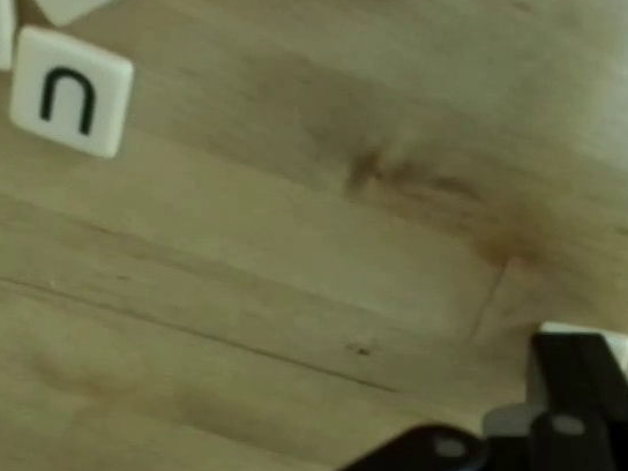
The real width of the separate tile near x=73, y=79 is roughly 1.9cm.
